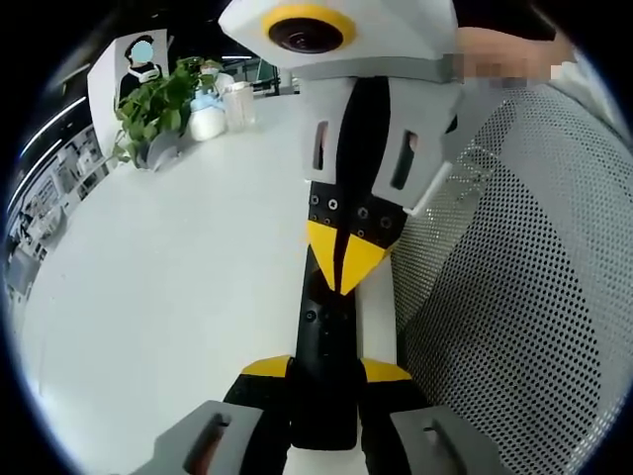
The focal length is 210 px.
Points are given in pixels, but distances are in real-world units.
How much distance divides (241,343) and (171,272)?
4.51 inches

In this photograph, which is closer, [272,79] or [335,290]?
[335,290]

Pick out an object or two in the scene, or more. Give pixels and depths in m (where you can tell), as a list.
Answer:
- white desk (178, 287): 0.161 m
- black remote control (327, 342): 0.127 m
- potted plant (158, 104)

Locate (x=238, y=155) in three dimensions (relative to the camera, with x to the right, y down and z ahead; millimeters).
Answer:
(-168, -186, 345)

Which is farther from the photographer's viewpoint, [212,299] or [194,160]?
[194,160]

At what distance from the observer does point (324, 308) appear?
144 millimetres

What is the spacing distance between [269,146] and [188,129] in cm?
31.2

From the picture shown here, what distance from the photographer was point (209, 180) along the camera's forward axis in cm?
28.8

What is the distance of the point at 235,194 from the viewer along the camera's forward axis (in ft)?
0.835

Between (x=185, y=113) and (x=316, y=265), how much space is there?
554mm

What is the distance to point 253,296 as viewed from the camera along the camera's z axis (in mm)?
159

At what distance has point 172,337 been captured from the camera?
0.128 m

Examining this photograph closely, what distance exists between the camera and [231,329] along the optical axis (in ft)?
0.458

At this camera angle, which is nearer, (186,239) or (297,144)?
(186,239)

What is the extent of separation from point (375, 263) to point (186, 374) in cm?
15.9

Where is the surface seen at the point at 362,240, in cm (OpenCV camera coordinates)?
(2.1, -0.7, 11.8)

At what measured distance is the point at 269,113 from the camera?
2.012ft

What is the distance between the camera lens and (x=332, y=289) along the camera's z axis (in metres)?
0.150
